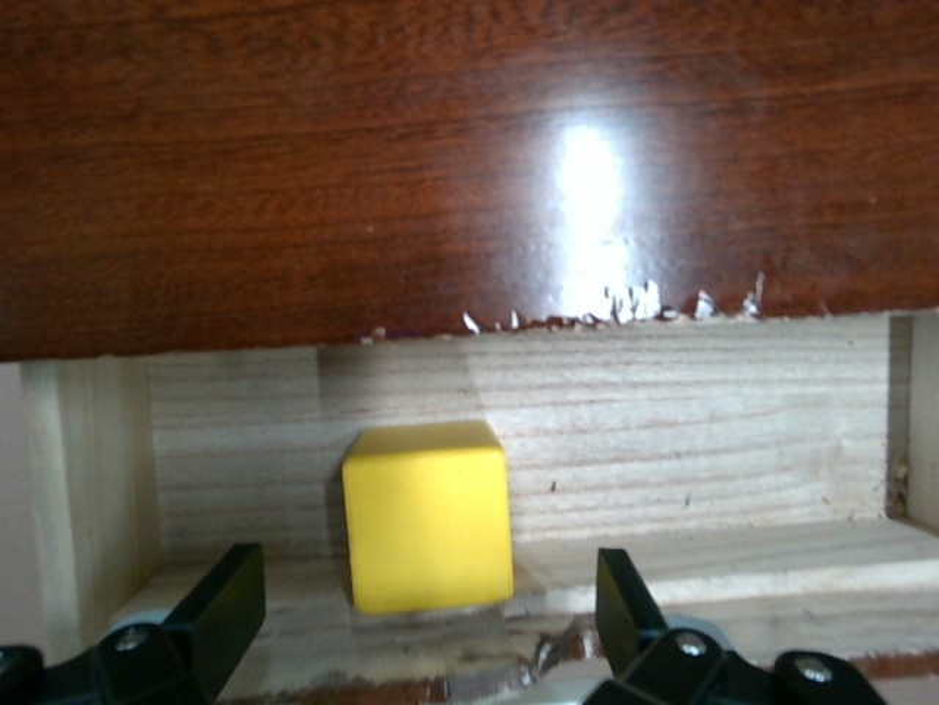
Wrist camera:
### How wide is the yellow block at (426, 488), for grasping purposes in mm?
49 mm

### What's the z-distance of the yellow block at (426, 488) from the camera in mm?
172 mm

